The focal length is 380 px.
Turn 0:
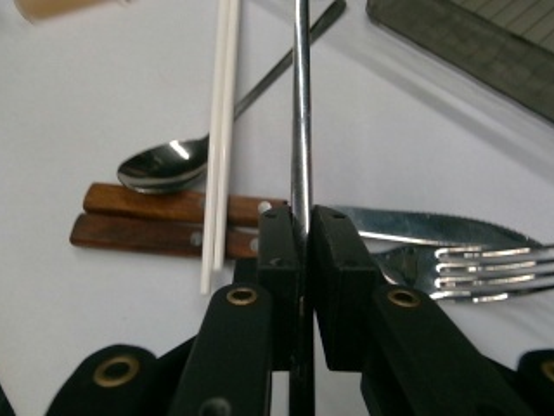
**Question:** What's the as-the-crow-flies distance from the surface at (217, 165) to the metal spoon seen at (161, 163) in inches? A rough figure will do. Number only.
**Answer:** 1

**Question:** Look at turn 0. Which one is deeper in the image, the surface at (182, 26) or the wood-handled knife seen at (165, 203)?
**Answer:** surface at (182, 26)

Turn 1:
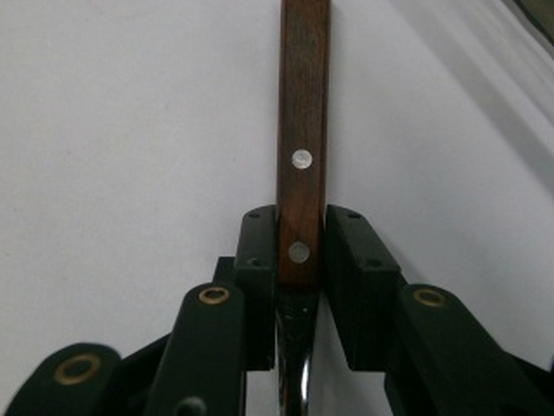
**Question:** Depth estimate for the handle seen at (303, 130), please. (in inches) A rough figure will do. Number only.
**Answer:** 4

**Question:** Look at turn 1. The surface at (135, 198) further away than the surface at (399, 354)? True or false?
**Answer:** True.

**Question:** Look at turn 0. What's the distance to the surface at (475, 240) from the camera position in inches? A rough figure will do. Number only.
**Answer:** 6

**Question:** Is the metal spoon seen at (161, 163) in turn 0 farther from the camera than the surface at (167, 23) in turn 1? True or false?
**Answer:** True.

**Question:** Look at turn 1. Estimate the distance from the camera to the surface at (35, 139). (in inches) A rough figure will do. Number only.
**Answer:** 5

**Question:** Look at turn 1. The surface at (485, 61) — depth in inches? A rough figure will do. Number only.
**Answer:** 5

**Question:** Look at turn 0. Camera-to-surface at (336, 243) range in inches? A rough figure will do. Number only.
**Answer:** 3

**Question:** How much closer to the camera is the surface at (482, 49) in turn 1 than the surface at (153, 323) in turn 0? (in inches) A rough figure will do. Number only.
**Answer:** 1

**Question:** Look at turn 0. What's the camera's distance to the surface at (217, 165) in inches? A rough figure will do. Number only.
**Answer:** 7

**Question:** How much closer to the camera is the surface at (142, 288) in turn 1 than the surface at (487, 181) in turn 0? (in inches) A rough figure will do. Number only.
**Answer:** 3

